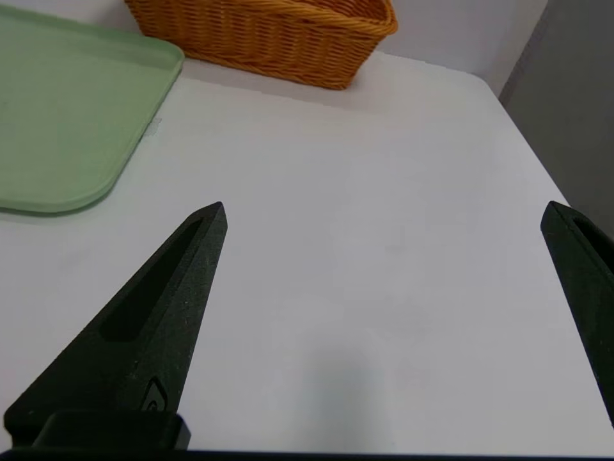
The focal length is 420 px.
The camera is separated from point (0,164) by 29.0 centimetres.
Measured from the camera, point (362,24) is 39.6 centimetres away.
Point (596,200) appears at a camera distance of 84.0 centimetres.
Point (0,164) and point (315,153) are 22.6 centimetres apart.
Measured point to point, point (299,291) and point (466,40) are 51.8 centimetres apart.
